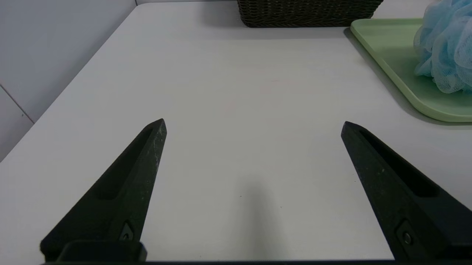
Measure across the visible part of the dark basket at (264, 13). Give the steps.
Physical span ≈ 23.5 cm
Opposite edges: (239, 13), (372, 13)
Span in pixels = 372 - 239 = 133 px
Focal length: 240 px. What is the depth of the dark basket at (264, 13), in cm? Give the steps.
Depth = focal length · physical span / span in pixels = 240 · 23.5 / 133 = 42.4 cm
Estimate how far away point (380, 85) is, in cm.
30.2
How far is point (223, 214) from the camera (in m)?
0.182
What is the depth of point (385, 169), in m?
0.088
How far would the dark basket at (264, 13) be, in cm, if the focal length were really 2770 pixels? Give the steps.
Depth = focal length · physical span / span in pixels = 2770 · 23.5 / 133 = 489.4 cm
